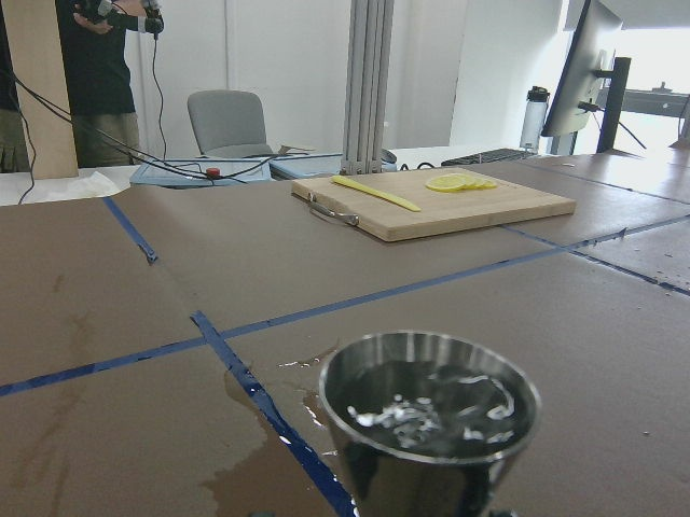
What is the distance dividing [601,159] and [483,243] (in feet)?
2.561

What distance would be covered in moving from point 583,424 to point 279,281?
0.259m

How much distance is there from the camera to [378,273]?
1.541 ft

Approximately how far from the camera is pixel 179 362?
31.8 centimetres

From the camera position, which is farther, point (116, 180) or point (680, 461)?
point (116, 180)

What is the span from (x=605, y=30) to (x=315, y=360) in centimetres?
134.9

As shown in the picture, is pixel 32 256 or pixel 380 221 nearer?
pixel 32 256

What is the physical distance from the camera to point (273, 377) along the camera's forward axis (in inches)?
12.13

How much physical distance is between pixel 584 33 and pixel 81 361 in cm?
126.7

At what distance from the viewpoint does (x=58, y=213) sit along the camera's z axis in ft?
1.909

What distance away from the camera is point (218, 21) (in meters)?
2.460

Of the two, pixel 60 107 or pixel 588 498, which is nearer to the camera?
pixel 588 498

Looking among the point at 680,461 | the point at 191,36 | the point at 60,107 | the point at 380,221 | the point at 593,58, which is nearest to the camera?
the point at 680,461

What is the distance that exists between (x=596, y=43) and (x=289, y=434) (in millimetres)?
1362

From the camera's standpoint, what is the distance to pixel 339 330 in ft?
1.206

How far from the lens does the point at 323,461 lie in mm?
246

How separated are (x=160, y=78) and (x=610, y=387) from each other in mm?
2532

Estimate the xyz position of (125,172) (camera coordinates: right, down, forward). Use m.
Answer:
(-0.537, -0.216, 1.224)

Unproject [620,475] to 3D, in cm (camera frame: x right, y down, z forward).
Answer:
(13.6, 10.6, 24.8)

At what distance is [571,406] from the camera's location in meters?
0.298

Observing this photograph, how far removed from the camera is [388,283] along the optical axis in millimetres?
447

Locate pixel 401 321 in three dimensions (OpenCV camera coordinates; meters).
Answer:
(0.043, 0.046, 0.385)

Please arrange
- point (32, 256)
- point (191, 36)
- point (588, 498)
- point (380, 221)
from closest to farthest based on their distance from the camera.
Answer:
point (588, 498)
point (32, 256)
point (380, 221)
point (191, 36)
